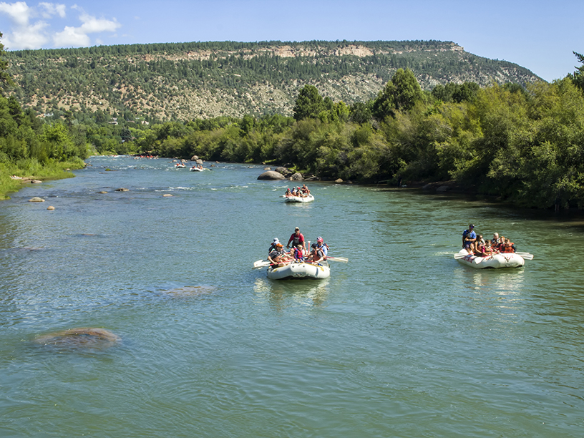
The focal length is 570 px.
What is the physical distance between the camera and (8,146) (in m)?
76.8

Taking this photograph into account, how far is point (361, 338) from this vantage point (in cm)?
1789

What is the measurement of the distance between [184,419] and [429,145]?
57.6 m

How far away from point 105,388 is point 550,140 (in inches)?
1574

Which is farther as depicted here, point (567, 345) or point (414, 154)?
point (414, 154)

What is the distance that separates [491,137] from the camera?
5445 cm

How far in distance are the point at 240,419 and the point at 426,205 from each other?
4009cm

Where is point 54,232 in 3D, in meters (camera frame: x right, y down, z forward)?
(-15.61, 0.87, 38.38)

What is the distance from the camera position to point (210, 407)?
1379cm

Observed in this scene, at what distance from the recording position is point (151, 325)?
19477mm

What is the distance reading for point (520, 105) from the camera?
5623 cm

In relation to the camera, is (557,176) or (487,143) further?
(487,143)

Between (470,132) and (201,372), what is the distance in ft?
167

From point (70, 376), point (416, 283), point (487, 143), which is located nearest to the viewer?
point (70, 376)

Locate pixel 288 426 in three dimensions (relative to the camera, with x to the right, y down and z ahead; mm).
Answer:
(-69, 4667, 12836)

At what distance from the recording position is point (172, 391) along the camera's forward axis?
1460 cm

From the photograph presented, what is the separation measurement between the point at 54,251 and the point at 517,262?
24317 mm

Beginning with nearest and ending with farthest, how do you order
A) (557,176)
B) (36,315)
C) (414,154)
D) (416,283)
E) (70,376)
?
(70,376) → (36,315) → (416,283) → (557,176) → (414,154)

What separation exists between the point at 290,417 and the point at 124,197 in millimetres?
49703

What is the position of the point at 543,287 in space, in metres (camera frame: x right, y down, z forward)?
(10.45, 2.84, 23.30)

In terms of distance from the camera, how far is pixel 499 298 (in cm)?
2202

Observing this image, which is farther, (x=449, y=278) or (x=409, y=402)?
(x=449, y=278)

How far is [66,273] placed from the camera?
27.1 meters
